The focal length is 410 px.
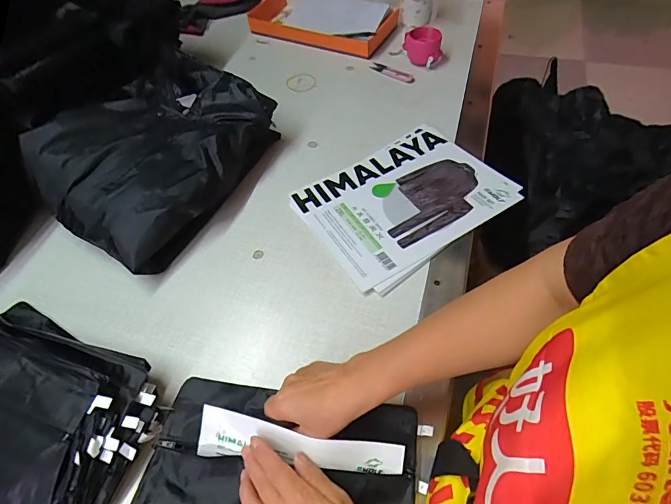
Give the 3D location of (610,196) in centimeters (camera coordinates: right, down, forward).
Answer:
(64.6, -13.0, 95.9)

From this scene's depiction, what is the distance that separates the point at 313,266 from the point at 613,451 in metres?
0.419

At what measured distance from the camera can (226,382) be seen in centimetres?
47.6

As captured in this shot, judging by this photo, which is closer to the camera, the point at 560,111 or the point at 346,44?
the point at 346,44

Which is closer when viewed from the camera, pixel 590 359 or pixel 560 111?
pixel 590 359

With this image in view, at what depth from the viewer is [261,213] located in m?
0.632

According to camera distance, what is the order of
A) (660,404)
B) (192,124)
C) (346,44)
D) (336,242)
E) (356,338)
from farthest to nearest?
1. (346,44)
2. (192,124)
3. (336,242)
4. (356,338)
5. (660,404)

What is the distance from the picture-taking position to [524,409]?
9.14 inches

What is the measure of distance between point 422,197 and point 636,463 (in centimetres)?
47.4

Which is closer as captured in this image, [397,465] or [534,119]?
[397,465]

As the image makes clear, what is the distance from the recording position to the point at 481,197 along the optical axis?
0.609 metres

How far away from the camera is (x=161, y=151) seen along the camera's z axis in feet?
1.969

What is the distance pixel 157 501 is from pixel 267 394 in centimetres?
14.3

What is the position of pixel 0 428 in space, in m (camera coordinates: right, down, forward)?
(-0.345, 0.181, 0.421)

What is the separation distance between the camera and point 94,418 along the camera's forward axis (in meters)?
0.399

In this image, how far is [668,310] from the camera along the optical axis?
0.628 ft

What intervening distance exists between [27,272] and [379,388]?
0.548 m

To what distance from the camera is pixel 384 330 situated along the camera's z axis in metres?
0.507

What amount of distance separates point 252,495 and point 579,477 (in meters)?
0.298

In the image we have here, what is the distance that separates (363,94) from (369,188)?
1.155 ft

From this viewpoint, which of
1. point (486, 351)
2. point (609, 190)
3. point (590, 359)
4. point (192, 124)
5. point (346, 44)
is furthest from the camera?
point (609, 190)

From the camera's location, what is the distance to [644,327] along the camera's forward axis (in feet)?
0.638

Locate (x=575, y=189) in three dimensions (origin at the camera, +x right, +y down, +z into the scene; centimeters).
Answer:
(58.2, -15.1, 98.7)
